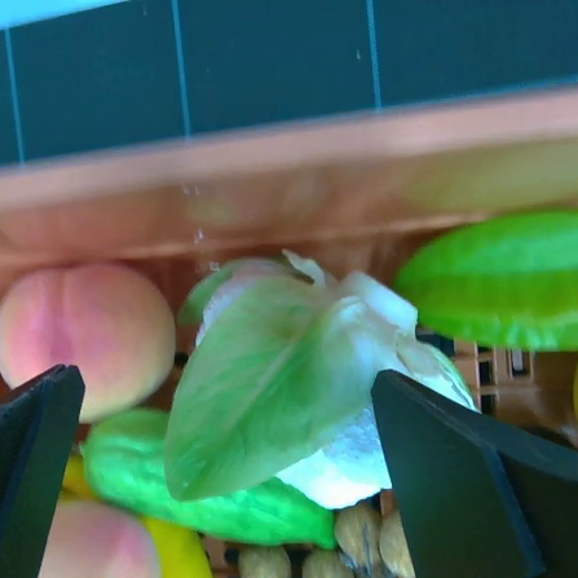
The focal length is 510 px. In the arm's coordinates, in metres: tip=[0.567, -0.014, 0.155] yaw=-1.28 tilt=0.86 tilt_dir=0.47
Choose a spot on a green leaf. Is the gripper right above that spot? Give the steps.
Green leaf: pixel (301, 388)
Going straight down, the gripper lands at: (232, 370)
Offset right in the image ≈ 0.022 m
Offset up in the image ≈ -0.004 m
Image right, in the arm's axes = (cos(yaw), sin(yaw)) = (cos(-1.28), sin(-1.28)) = (0.287, -0.958)
Image up, in the arm's axes = (-sin(yaw), cos(yaw)) = (0.958, 0.287)
Move = offset right × image right + offset up × image up = 0.022 × (0.287, -0.958) + (-0.004) × (0.958, 0.287) = (0.002, -0.022) m
Target = tip + move = (0.567, -0.014) + (0.002, -0.022) = (0.569, -0.036) m
Distance to move = √(0.002² + (-0.022)²) = 0.022 m
Lined up (within 0.02 m)? 0.022 ≥ 0.02, so no
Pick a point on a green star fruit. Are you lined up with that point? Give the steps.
Green star fruit: pixel (534, 278)
Going straight down, the gripper lands at: (232, 370)
Offset right in the image ≈ 0.105 m
Offset up in the image ≈ 0.029 m
Image right, in the arm's axes = (cos(yaw), sin(yaw)) = (cos(-1.28), sin(-1.28)) = (0.287, -0.958)
Image up, in the arm's axes = (-sin(yaw), cos(yaw)) = (0.958, 0.287)
Move = offset right × image right + offset up × image up = 0.105 × (0.287, -0.958) + 0.029 × (0.958, 0.287) = (0.058, -0.092) m
Target = tip + move = (0.567, -0.014) + (0.058, -0.092) = (0.625, -0.106) m
Distance to move = √(0.058² + (-0.092)²) = 0.109 m
Lined up (within 0.02 m)? 0.109 ≥ 0.02, so no
